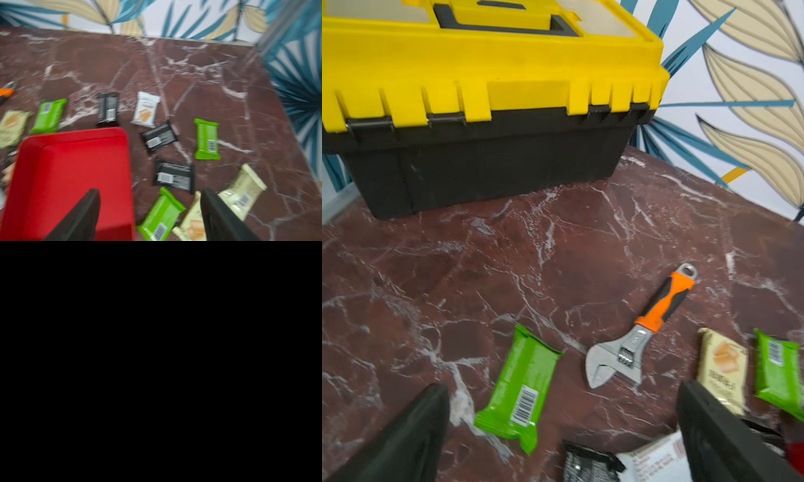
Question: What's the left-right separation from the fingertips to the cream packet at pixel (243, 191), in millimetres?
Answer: Right: 182 millimeters

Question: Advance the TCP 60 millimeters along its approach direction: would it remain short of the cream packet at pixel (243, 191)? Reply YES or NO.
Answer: YES

